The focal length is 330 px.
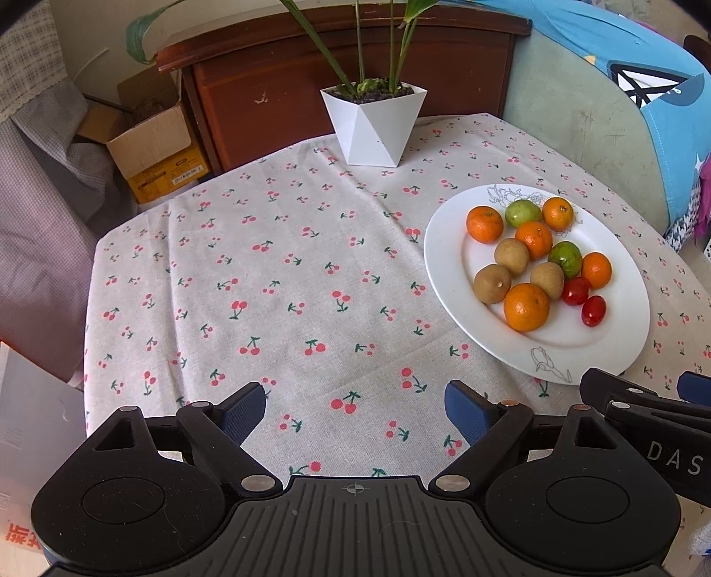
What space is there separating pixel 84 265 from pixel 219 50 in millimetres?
347

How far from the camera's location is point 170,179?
44.6cm

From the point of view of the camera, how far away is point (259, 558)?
39mm

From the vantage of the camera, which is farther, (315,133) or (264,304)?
(315,133)

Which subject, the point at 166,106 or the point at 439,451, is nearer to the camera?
the point at 439,451

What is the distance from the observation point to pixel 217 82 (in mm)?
265

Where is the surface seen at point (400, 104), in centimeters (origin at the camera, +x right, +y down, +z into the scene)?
(4.3, -20.1, 28.5)

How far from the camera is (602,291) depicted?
224 millimetres

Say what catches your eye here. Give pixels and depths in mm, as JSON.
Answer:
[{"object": "cardboard box", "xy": [151, 147], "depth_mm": 375}, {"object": "wooden cabinet", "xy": [311, 84], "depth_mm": 315}, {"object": "green plant", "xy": [372, 124], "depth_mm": 289}]

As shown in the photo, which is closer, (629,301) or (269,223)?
(629,301)

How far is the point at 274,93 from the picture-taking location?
0.30 metres

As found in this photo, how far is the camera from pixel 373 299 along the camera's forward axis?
23.9 cm

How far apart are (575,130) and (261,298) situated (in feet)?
1.55

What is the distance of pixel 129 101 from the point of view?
0.48m

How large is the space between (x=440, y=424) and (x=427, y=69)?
0.42m

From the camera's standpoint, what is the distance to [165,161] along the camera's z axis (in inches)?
16.41

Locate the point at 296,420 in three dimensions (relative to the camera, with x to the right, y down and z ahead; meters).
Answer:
(-0.036, 0.068, 0.188)

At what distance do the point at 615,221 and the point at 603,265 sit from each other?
130mm
